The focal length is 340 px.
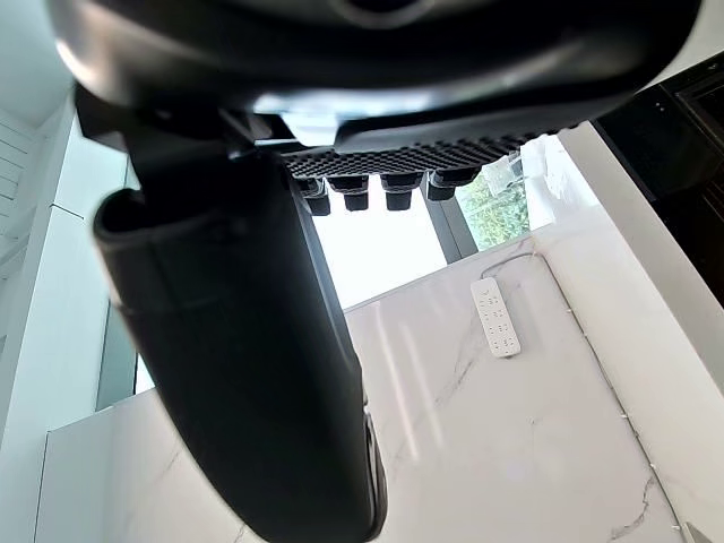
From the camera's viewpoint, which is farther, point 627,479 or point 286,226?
point 627,479

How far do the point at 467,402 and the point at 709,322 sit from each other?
67.5 cm

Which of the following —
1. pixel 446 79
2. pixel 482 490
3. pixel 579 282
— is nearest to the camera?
pixel 446 79

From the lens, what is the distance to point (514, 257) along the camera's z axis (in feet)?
3.269

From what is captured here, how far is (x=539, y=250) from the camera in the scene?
38.04 inches

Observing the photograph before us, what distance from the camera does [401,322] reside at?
1.090m

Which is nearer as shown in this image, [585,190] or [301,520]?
[301,520]

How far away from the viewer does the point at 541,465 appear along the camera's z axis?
807mm

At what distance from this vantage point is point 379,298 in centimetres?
115.6

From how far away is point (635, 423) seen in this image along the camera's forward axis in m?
0.723

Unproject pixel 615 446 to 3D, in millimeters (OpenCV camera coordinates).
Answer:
(551, 378, 755)

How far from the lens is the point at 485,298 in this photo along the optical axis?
38.18 inches

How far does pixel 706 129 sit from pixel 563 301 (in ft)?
1.812

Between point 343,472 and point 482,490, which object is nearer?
point 343,472

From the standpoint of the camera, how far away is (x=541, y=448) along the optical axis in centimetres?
81.7

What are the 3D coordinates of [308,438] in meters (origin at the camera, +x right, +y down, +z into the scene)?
(-0.010, 0.027, 0.058)

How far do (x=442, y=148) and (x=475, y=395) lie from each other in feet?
3.139

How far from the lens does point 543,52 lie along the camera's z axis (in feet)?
0.146

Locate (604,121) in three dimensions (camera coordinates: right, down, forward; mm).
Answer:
(324, -213, 466)

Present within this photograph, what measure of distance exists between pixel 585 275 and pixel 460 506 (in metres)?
0.642

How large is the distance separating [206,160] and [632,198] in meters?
0.470

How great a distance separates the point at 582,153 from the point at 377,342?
808mm

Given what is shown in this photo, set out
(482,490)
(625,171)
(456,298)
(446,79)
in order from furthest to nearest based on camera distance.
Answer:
1. (456,298)
2. (482,490)
3. (625,171)
4. (446,79)
